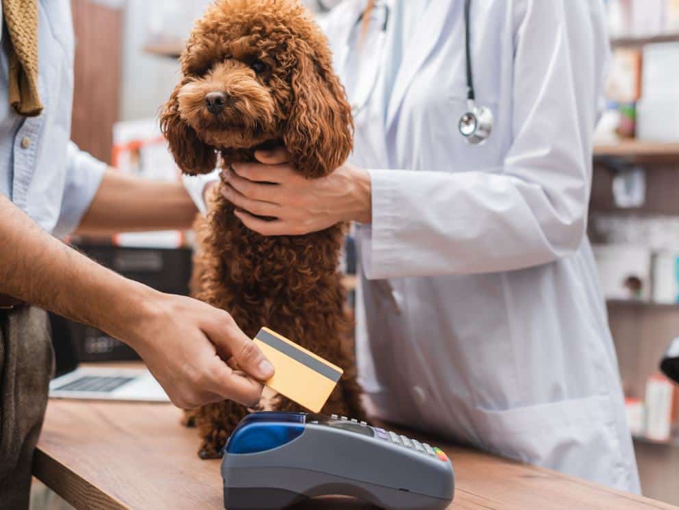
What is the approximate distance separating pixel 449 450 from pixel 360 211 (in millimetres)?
382

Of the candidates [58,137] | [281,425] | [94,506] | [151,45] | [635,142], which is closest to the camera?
[281,425]

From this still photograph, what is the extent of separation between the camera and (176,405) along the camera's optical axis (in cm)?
72

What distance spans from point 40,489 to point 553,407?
3.23ft

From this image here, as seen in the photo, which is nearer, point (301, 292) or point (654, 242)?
point (301, 292)

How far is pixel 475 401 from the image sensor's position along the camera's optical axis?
104 cm

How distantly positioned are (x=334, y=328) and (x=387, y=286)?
177mm

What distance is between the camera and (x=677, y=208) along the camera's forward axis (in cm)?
281

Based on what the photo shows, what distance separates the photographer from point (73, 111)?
10.6ft

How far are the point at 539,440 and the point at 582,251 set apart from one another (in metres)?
0.32

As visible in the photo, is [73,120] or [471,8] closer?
[471,8]

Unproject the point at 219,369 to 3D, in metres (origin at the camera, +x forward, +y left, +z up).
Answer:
(0.67, 0.11, -0.11)

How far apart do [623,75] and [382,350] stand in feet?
6.97

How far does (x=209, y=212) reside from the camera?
0.96 metres

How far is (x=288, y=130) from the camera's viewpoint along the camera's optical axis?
0.84 meters

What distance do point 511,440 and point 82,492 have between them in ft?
1.90

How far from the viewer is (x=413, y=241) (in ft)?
3.04

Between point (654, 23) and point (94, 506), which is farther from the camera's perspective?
point (654, 23)

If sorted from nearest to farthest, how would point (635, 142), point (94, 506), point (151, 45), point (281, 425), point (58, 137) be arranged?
point (281, 425)
point (94, 506)
point (58, 137)
point (635, 142)
point (151, 45)

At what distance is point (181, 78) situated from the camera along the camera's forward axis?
3.01 feet

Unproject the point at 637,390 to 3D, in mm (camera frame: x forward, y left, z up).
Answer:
(2923, -1246, -567)

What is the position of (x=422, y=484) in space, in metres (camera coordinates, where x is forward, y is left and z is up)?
(0.67, -0.08, -0.22)

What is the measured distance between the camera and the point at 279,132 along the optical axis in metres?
0.87
